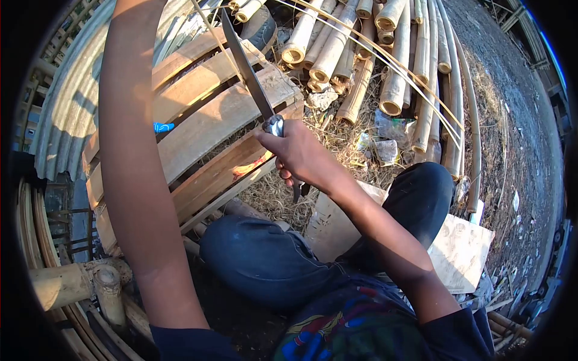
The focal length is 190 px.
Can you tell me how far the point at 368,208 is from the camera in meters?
0.22

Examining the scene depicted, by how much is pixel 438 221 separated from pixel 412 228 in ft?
0.23

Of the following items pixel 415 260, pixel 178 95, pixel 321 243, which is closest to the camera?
pixel 415 260

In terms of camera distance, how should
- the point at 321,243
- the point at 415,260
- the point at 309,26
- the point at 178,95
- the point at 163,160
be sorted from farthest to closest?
1. the point at 321,243
2. the point at 309,26
3. the point at 178,95
4. the point at 163,160
5. the point at 415,260

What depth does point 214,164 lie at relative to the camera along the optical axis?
0.31 metres

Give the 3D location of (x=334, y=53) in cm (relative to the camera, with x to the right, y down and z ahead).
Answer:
(13.0, -41.7, 51.3)

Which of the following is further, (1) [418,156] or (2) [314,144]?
(1) [418,156]

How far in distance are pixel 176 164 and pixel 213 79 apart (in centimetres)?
18.4

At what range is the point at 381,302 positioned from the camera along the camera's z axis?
0.29m

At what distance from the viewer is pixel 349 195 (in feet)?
0.70

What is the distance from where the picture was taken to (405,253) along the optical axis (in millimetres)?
216

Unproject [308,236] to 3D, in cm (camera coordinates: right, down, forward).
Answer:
(4.8, 22.2, 66.9)

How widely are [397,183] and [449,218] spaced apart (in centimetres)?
61.9

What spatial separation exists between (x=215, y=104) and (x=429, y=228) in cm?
49.3

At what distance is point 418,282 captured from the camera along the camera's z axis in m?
0.21

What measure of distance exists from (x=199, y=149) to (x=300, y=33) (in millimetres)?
475

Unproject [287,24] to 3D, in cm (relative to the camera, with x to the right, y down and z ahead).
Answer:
(-4.5, -78.9, 71.1)

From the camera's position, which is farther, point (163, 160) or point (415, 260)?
point (163, 160)

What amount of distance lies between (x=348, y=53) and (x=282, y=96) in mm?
575

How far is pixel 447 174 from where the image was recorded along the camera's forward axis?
0.28 metres

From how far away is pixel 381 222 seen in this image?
8.68 inches

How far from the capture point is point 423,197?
0.987ft

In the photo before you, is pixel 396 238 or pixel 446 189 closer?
pixel 396 238
